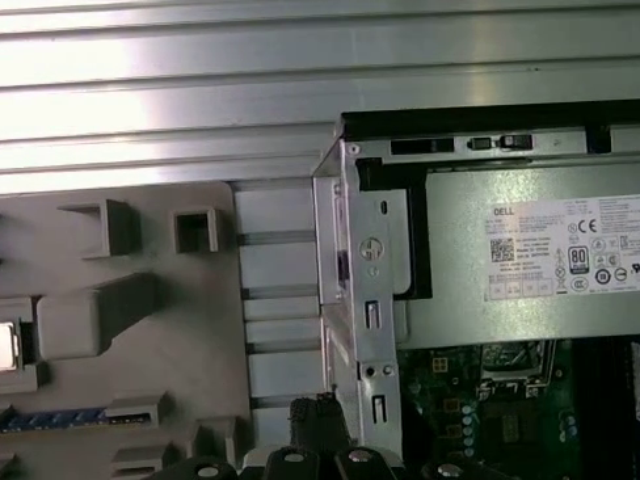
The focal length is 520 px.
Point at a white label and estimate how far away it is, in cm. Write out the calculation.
Pixel: (569, 245)
Edges: (567, 199), (573, 293)
Span in pixels = √((573 − 567)² + (293 − 199)²) = 94 px
True span ≈ 4.2 cm
Depth = focal length × true span ÷ span in pixels = 520 × 4.2 ÷ 94 = 23.2 cm
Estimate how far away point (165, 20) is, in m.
0.389
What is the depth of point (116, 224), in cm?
35.1
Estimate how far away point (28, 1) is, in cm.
38.7
